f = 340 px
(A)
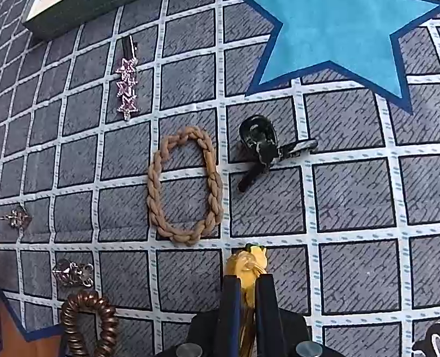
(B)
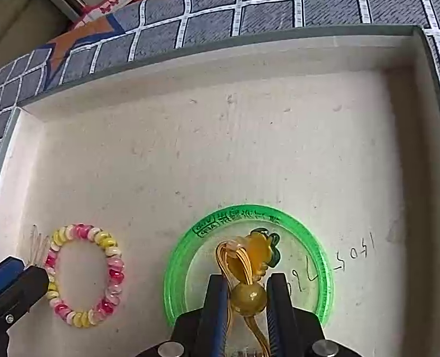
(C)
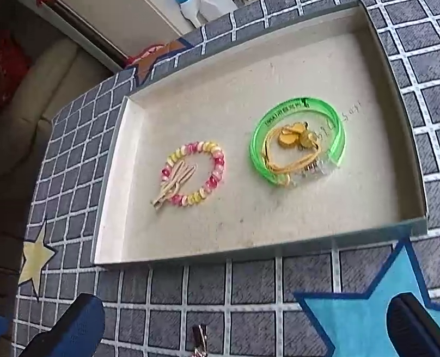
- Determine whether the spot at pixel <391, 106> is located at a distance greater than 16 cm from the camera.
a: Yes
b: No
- a
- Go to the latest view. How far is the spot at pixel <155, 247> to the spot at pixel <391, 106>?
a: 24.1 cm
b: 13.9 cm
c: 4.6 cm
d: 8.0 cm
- a
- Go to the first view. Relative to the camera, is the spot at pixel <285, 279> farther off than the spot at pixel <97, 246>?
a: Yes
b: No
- b
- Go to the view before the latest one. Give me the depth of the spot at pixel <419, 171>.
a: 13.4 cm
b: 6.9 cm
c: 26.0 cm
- a
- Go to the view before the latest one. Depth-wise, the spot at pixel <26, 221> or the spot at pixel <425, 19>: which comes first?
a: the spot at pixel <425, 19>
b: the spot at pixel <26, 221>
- a
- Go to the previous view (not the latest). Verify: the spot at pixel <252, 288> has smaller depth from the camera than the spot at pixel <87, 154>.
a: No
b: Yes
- b
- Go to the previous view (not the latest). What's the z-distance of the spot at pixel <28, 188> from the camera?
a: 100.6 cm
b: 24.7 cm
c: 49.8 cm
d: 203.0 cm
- b
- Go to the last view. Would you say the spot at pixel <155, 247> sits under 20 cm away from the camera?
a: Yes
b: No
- b
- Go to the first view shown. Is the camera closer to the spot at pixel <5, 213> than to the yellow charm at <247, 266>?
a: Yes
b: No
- b
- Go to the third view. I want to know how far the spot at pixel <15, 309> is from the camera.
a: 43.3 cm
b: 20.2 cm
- a
